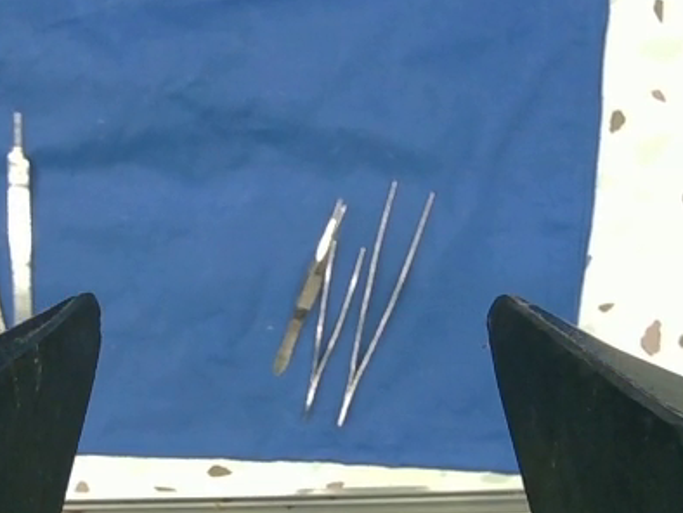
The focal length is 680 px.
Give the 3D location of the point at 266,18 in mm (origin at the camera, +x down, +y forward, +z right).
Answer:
(-119, 334, -38)

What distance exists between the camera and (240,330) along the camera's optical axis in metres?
0.367

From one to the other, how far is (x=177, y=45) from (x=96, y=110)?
5.3 centimetres

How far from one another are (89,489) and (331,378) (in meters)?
0.153

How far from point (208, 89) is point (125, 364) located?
6.09 inches

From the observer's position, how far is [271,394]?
375 mm

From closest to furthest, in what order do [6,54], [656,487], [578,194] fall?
1. [656,487]
2. [6,54]
3. [578,194]

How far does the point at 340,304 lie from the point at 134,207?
0.120 meters

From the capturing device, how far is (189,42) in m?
0.333

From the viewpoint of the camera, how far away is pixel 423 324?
37.1cm

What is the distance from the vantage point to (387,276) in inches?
14.38

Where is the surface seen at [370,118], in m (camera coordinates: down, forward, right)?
(-0.071, 0.348, 0.014)

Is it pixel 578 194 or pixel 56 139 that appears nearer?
pixel 56 139

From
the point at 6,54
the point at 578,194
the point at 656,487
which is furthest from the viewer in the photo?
the point at 578,194

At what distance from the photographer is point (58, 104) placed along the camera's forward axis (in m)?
0.333

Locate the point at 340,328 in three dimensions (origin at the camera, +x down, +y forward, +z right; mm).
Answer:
(38, 369, -1)

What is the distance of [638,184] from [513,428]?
0.279 meters

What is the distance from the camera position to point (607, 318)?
389 mm

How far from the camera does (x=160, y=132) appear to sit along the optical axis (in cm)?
34.1

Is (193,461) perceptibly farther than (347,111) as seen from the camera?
Yes

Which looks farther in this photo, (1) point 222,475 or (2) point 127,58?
(1) point 222,475

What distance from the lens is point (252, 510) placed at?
39.4 cm

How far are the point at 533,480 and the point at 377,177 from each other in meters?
0.242
